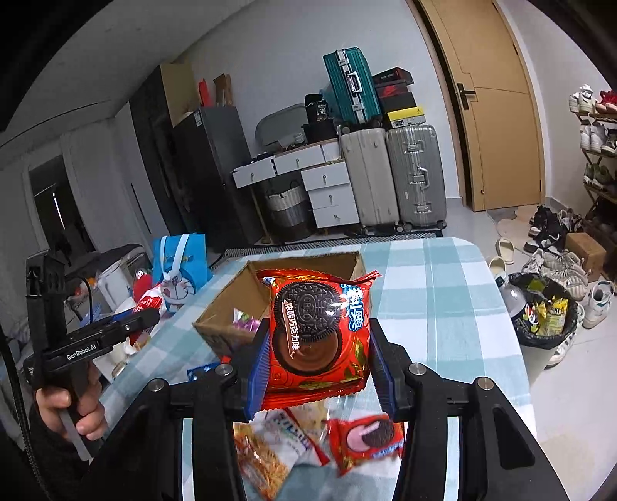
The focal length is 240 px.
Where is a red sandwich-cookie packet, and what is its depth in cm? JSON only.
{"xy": [320, 313], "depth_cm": 10.1}
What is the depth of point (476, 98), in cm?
141.1
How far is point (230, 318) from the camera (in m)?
0.387
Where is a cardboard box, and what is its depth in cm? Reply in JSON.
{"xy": [245, 293], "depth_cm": 43.5}
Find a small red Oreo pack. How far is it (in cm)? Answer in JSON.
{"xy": [371, 437], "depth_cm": 20.2}
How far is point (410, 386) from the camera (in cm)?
6.8
